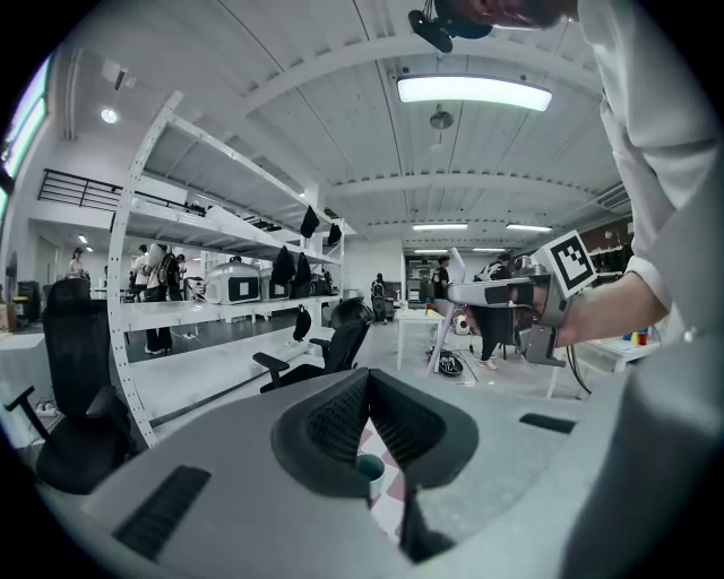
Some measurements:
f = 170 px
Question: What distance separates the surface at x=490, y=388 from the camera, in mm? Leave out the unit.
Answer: 1526

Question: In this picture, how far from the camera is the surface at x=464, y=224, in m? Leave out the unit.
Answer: 3.182

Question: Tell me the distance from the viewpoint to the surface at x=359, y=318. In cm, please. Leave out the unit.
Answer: 96.4

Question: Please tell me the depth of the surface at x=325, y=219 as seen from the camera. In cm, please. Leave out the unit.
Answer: 166.7

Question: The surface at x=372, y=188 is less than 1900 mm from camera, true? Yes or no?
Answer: No

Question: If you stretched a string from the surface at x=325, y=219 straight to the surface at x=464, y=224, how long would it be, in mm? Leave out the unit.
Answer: 2998

